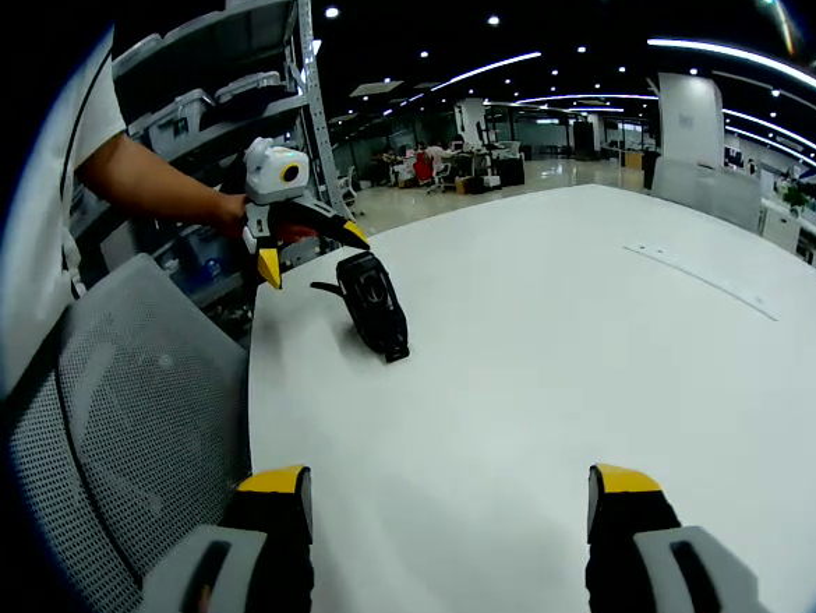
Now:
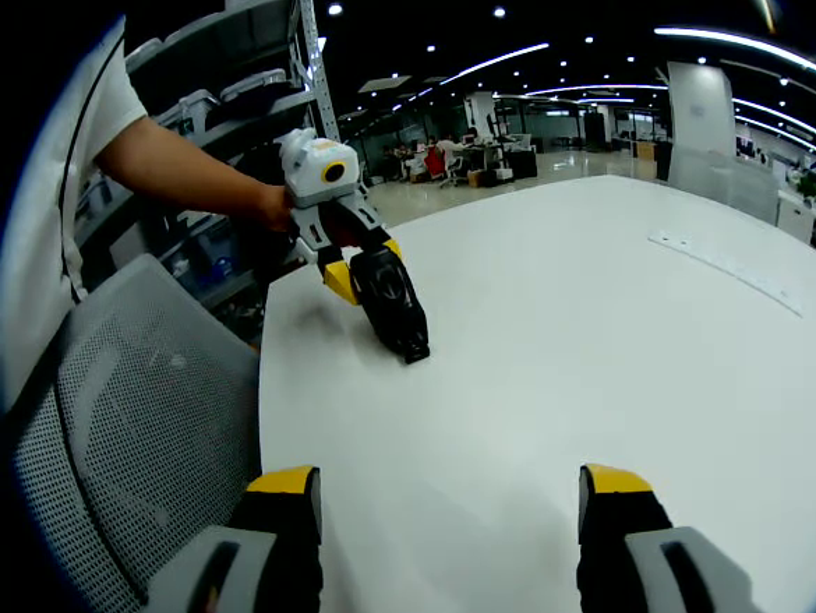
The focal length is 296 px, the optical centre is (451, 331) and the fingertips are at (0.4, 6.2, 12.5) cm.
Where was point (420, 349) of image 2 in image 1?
[399, 349]
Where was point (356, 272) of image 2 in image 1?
[342, 276]
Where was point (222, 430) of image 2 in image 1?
[213, 424]
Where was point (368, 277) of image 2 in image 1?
[353, 281]
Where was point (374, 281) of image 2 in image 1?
[358, 284]
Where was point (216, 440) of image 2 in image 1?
[208, 435]
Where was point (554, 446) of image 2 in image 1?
[535, 448]
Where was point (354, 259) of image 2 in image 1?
[341, 263]
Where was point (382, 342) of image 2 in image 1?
[365, 343]
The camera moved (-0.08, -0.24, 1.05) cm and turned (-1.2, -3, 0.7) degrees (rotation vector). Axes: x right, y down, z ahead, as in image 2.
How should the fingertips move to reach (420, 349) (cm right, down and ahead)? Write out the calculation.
Same point in image 1: (399, 349)
Lens distortion: small
With the camera's turn undone = (399, 349) rotated by (1.2, 3, -0.7) degrees = (415, 343)
Shift in y = 343 - 349 = -6 px, too small to triangulate
Depth by eye ≈ 25.7 cm
Right of the camera = (x - centre x) * depth / focal length = (420 - 451) * 25.7 / 296 = -2.7 cm
Down from the camera = (y - centre y) * depth / focal length = (349 - 331) * 25.7 / 296 = 1.6 cm
Offset = (right, down, depth) - fingertips = (-2.7, 1.6, 25.7) - (0.4, 6.2, 12.5) = (-3.1, -4.6, 13.2) cm
Between the fingers? no
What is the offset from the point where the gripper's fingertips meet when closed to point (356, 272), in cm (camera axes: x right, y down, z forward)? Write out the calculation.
Same point in image 1: (342, 276)
Lens distortion: small
With the camera's turn undone = (342, 276) rotated by (1.2, 3, -0.7) degrees = (358, 272)
Shift in x = 358 - 356 = 2 px, too small to triangulate
Depth by eye ≈ 25.6 cm
Right of the camera ≈ -8.6 cm
Down from the camera ≈ -5.3 cm
Offset = (right, down, depth) - fingertips = (-8.6, -5.3, 25.6) - (0.4, 6.2, 12.5) = (-9.0, -11.5, 13.1) cm
Between the fingers? no
